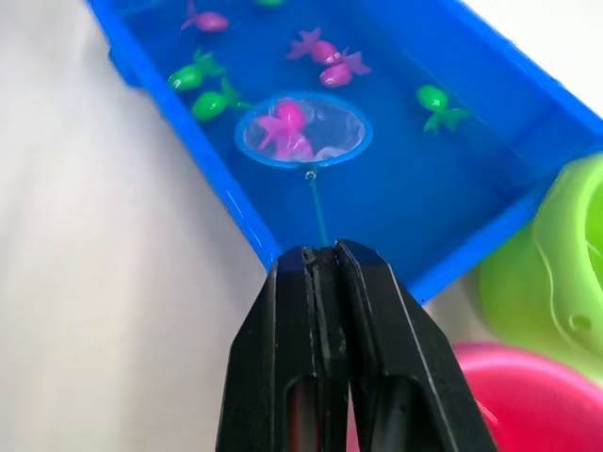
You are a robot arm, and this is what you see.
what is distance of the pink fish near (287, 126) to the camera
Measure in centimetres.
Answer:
20.8 cm.
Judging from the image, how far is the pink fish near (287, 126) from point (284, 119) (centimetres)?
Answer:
0.5 cm.
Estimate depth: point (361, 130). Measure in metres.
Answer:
0.207 m.
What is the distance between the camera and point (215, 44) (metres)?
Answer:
0.260 m.
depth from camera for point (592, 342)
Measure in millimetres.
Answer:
134 mm.
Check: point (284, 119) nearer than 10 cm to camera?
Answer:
No.
